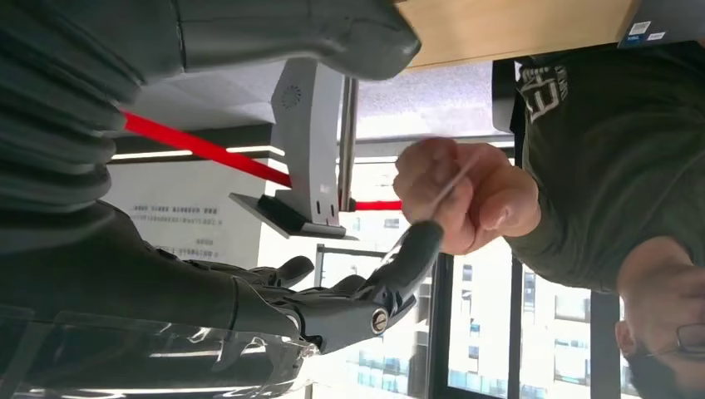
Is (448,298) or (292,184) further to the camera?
(448,298)

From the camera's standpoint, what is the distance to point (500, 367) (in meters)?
3.234

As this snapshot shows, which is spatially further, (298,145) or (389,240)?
(389,240)

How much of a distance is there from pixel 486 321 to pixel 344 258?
155.9 cm

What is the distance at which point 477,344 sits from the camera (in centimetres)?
334.4

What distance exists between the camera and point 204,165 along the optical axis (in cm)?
377.7

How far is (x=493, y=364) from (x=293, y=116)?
301.7 centimetres

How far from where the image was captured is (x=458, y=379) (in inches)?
131.93

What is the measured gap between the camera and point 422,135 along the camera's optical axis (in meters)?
3.497

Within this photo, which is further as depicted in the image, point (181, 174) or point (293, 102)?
point (181, 174)

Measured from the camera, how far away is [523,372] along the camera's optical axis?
3.161 meters

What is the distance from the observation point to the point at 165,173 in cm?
396.9

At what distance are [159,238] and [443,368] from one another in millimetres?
3180

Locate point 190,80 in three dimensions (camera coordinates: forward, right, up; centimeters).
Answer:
(259.1, -116.9, 90.4)

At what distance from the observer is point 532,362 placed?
315.0cm

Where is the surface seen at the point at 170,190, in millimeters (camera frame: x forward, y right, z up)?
(3885, -1968, 148)

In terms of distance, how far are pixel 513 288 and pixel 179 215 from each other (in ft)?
11.143

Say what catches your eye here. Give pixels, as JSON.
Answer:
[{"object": "thin card", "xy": [450, 189]}]
